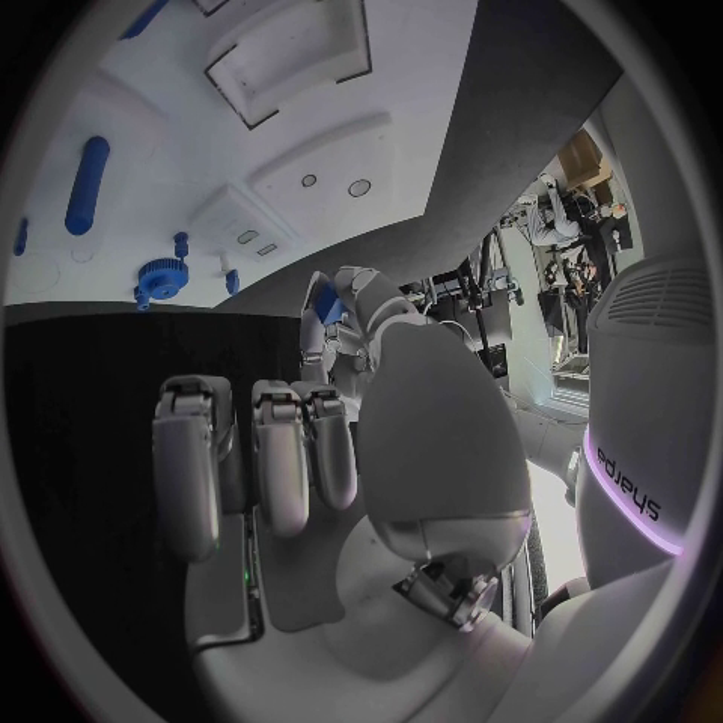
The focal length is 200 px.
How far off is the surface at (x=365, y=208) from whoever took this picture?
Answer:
about 202 mm
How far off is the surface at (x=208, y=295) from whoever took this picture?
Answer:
about 273 mm
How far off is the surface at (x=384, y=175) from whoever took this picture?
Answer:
about 156 mm
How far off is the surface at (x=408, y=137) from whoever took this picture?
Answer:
about 119 mm
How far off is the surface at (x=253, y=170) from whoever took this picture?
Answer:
about 115 mm
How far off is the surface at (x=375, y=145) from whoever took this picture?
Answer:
about 119 mm
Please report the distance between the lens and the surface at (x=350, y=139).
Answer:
about 110 mm
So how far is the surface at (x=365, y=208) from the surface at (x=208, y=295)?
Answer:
about 266 mm
